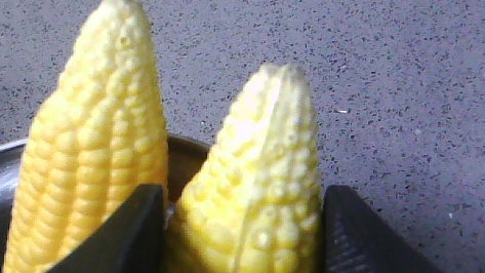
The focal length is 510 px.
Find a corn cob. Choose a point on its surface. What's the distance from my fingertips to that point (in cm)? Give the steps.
Where the fingertips would meet: pixel (245, 221), depth ≈ 12.0 cm
Corn cob: pixel (96, 140), depth ≈ 13.4 cm
Forward = object depth - fingertip depth = 13.4 - 12.0 = 1.4 cm
Right of the fingertips ≈ -3.9 cm
Down from the fingertips ≈ -1.8 cm
Straight-line distance = √(forward² + right² + down²) = √(1.4² + (-3.9)² + (-1.8)²) = 4.5 cm
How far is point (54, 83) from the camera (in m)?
0.395
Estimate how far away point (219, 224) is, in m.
0.104
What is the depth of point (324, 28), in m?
0.355
